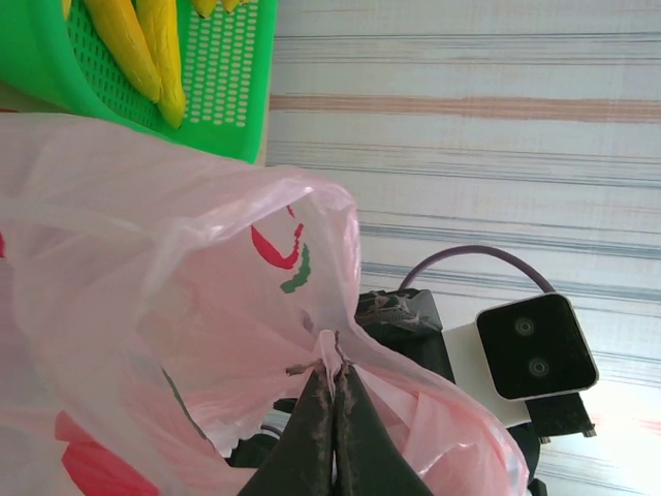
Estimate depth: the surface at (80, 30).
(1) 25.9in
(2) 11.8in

(2)

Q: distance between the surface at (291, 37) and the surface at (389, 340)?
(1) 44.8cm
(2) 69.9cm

(2)

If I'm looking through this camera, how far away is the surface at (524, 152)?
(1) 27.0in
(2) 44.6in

(1)

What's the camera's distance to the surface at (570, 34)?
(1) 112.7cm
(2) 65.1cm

(2)

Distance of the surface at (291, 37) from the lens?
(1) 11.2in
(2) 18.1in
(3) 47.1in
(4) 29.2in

(4)

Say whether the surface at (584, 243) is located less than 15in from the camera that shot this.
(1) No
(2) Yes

(1)

